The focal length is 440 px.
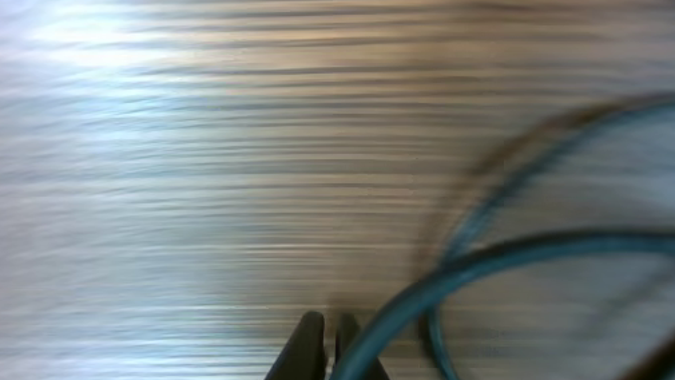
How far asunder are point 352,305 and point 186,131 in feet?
0.19

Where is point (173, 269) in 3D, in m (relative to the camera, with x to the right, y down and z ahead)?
(-0.040, 0.019, 0.105)

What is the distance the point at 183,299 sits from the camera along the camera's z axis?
106 millimetres

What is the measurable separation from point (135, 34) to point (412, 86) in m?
0.06

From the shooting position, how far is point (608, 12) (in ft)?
0.31

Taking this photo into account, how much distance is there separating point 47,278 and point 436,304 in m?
0.10

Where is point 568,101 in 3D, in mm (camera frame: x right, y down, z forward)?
(52, -20, 97)

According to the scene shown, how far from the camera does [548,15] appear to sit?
94 mm

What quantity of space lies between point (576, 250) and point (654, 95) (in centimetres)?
3.9

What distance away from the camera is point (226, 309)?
10.7cm

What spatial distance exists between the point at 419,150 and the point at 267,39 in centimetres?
4.2

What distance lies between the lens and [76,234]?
10.4 centimetres

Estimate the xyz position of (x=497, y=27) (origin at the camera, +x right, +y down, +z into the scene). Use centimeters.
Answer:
(3.5, -3.6, 9.5)

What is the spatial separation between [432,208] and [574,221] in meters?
0.03

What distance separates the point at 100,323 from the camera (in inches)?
4.25

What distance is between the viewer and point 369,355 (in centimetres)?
7.4

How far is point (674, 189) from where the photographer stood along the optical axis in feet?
0.33

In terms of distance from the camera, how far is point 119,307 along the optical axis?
10.7cm
